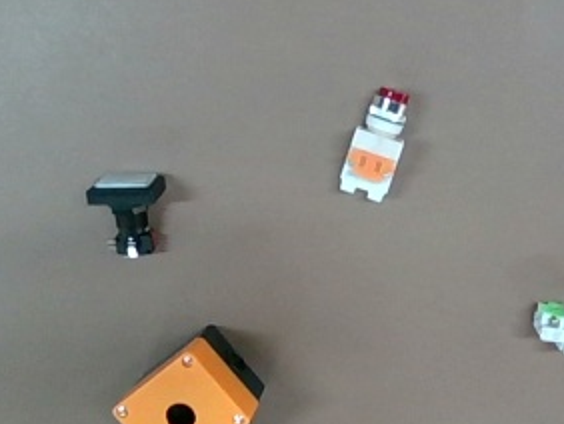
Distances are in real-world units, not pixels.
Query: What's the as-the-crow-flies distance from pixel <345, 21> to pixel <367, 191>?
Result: 12.9 centimeters
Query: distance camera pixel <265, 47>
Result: The camera is 59.1 centimeters from pixel <265, 47>.
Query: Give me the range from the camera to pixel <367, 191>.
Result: It's about 59.0 centimeters away.
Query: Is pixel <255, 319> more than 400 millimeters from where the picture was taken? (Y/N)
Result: Y
